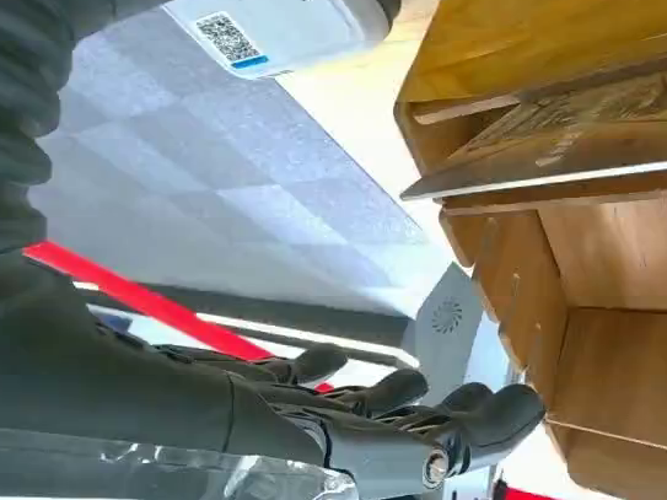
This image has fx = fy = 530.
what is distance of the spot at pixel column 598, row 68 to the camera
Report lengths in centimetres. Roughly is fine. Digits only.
11
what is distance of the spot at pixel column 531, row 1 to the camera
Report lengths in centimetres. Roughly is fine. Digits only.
14
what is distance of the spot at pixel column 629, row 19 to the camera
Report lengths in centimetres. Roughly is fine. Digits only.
11
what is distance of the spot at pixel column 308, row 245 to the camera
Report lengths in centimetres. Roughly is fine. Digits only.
281
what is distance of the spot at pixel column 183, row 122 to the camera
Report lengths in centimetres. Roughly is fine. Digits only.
215
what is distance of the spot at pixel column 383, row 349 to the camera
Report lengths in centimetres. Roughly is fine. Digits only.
320
